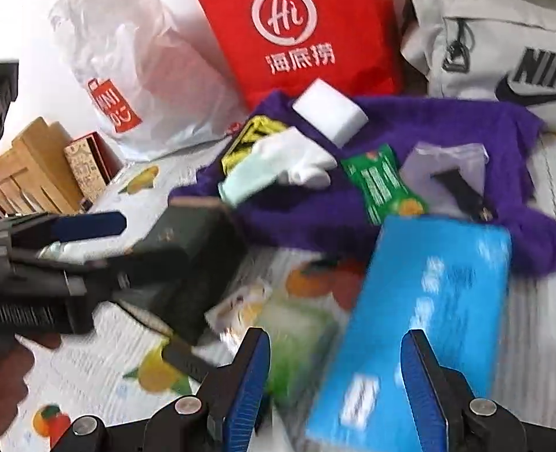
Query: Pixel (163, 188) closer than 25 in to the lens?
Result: Yes
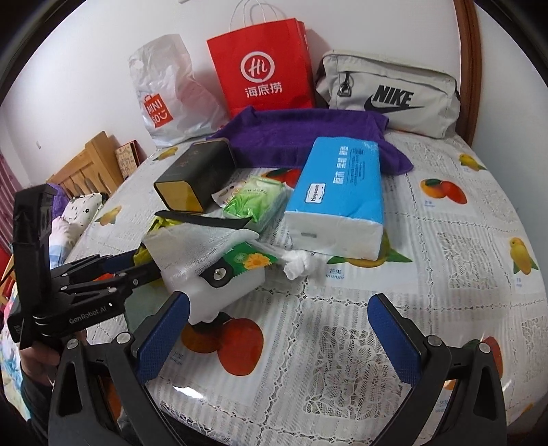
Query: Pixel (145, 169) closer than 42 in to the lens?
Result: Yes
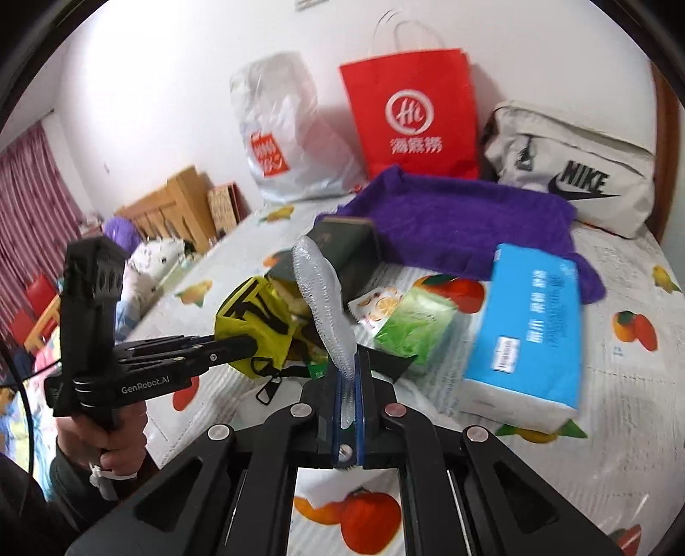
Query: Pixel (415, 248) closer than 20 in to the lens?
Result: Yes
